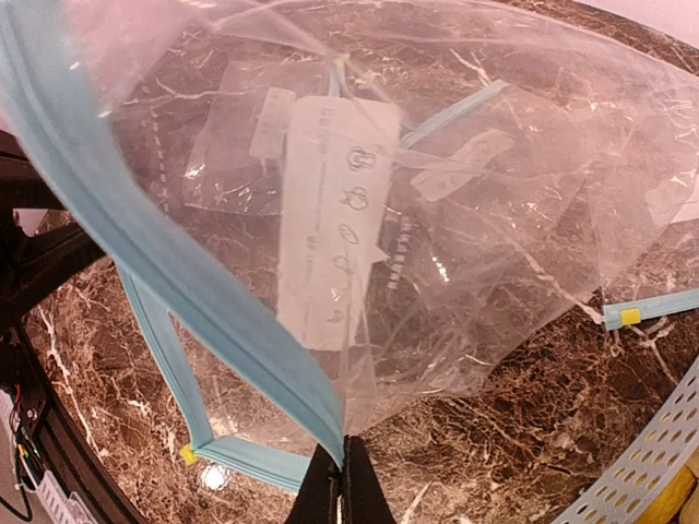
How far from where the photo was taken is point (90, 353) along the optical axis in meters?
0.32

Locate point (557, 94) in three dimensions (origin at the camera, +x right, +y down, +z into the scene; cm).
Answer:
(19.7, -15.2, 27.5)

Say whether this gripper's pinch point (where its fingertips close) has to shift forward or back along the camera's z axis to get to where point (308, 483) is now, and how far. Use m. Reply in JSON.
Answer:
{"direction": "back", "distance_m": 0.025}

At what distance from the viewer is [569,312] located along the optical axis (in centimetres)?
21.5

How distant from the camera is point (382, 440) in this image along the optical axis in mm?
222

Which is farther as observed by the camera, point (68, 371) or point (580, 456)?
point (68, 371)

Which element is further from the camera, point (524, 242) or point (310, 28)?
point (310, 28)

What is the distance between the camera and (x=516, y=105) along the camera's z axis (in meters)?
0.28

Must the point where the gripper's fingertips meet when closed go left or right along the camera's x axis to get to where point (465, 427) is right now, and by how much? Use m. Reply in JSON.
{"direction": "right", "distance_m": 0.079}

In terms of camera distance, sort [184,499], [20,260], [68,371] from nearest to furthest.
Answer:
1. [20,260]
2. [184,499]
3. [68,371]

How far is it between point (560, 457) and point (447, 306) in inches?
5.06

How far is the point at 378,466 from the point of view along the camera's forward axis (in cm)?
21.7

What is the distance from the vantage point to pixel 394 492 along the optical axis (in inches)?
8.14

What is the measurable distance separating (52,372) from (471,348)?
0.43 metres

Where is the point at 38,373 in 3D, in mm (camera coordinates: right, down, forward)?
(-361, 134, 335)

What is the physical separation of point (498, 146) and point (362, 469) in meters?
0.27

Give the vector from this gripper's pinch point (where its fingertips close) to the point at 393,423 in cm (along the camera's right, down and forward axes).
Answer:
(3.5, 5.1, 13.1)

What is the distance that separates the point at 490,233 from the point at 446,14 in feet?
0.93

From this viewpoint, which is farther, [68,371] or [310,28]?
[310,28]

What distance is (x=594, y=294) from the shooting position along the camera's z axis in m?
0.21

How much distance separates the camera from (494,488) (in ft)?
0.62

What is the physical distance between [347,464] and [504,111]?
30.2 centimetres

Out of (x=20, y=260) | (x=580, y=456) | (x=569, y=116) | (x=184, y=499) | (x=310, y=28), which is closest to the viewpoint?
(x=20, y=260)

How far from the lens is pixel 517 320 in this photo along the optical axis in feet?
0.74

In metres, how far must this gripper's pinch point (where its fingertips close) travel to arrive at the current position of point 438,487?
0.15

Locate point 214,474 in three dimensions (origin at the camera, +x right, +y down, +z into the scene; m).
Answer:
(-0.095, 0.162, 0.244)

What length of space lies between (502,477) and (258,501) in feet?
0.55
